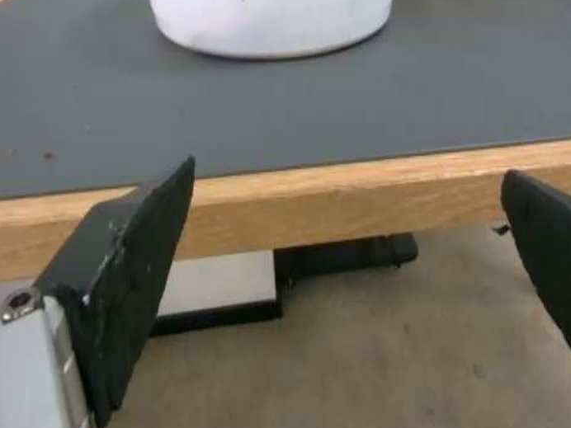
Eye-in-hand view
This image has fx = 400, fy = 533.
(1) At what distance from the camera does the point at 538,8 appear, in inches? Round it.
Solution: roughly 13 in
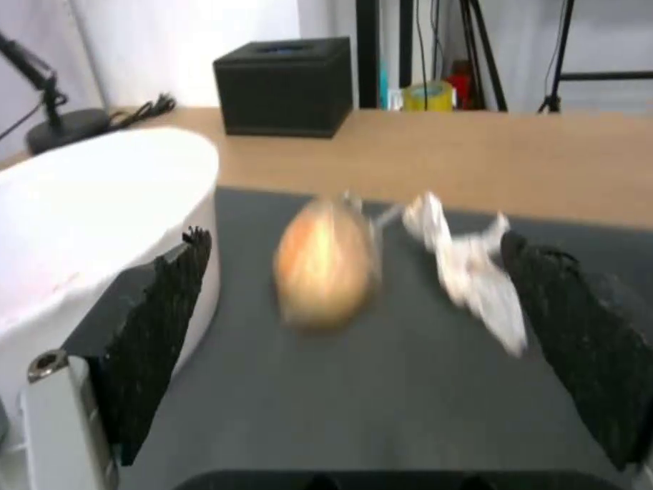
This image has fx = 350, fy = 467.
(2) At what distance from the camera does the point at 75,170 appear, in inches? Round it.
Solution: roughly 13 in
